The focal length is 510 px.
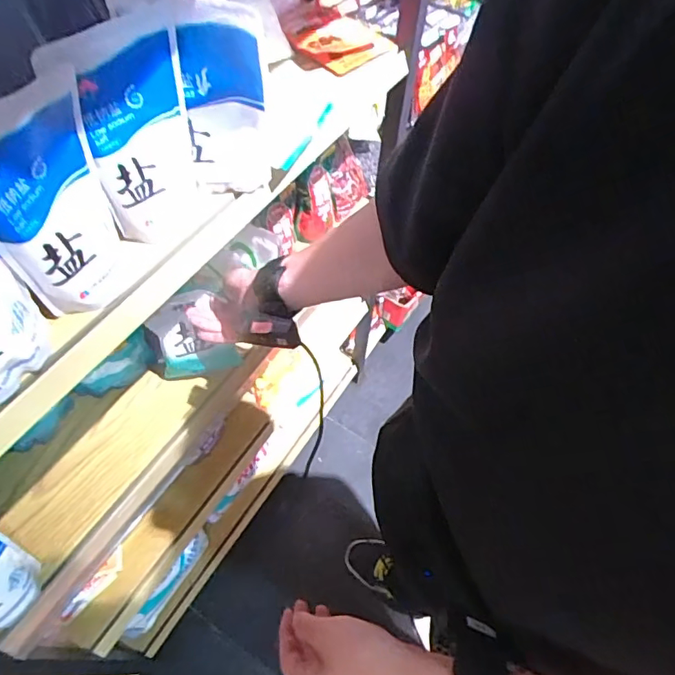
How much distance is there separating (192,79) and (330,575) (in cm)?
125.9

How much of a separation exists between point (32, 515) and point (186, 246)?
1.373 feet

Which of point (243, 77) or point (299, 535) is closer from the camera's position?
point (243, 77)

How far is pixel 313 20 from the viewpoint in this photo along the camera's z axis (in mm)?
726

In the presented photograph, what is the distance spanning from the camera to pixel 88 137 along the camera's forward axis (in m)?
0.414

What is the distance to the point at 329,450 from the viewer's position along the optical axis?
1443 mm

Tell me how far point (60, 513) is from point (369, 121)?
80.8 cm

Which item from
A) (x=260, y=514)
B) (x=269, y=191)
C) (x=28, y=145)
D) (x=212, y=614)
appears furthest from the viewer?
(x=260, y=514)

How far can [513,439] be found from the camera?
0.991 ft

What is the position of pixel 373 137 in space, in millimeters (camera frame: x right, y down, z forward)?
(71, -397, 1011)

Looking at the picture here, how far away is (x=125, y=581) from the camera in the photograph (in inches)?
35.07

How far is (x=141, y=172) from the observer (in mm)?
456

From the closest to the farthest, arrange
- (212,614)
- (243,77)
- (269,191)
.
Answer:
(243,77), (269,191), (212,614)

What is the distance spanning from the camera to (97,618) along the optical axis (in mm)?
854

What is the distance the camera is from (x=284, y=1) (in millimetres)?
763

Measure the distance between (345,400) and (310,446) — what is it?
0.192m

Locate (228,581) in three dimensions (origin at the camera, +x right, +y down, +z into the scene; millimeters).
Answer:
(-270, 607, 1271)

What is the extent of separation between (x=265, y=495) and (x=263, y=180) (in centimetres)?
95.0

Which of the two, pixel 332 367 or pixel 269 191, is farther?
pixel 332 367

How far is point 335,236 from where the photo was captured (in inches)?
20.07

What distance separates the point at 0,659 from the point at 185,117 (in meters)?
0.634

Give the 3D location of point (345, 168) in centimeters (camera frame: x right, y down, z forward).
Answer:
(1.5, -30.2, 90.9)

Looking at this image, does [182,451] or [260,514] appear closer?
[182,451]
